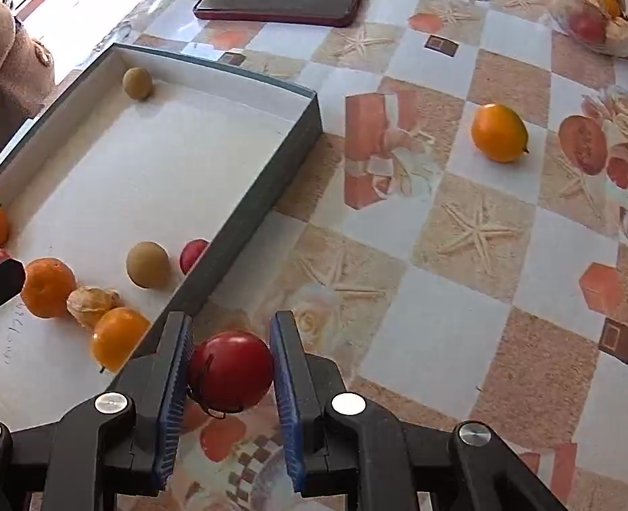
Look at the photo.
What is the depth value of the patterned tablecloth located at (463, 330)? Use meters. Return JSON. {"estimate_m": 0.206}
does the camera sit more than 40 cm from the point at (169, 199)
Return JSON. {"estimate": false}
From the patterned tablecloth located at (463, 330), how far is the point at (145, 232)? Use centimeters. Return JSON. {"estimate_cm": 20.0}
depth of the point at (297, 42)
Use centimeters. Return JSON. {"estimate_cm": 31.5}
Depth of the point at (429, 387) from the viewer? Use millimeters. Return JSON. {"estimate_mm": 197}
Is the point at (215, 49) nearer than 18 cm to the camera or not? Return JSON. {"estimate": false}
